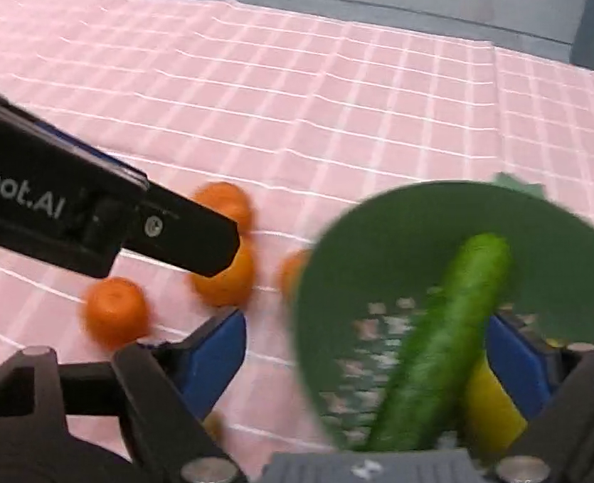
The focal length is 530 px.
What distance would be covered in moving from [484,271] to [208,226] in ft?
0.596

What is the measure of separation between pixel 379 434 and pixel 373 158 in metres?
0.255

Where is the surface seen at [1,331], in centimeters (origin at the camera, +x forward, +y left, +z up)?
(30.9, 19.5, -6.2)

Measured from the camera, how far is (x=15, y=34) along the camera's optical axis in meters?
0.605

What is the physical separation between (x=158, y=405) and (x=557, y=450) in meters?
0.057

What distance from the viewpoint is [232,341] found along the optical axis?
0.414 ft

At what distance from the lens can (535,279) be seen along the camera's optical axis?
0.982 feet

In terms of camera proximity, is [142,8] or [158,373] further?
[142,8]

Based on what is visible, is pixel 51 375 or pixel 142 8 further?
pixel 142 8

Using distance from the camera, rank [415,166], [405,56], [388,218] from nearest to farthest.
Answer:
[388,218] < [415,166] < [405,56]

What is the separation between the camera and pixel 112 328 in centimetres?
28.6

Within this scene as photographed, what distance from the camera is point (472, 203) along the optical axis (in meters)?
0.297

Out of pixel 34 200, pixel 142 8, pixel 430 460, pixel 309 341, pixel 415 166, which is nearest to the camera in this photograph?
pixel 430 460

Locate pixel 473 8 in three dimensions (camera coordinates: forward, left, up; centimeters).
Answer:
(158.1, -57.5, 77.1)

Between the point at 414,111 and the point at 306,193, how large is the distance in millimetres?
163

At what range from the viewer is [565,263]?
28.4cm

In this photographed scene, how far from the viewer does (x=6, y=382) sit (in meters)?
0.079

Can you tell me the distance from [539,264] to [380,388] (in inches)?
4.69

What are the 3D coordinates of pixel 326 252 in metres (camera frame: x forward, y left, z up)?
(0.268, -0.014, -0.005)

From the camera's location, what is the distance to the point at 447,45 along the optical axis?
601 mm

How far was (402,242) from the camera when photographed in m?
0.303

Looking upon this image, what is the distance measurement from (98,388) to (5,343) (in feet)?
0.877

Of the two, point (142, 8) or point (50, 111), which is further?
point (142, 8)
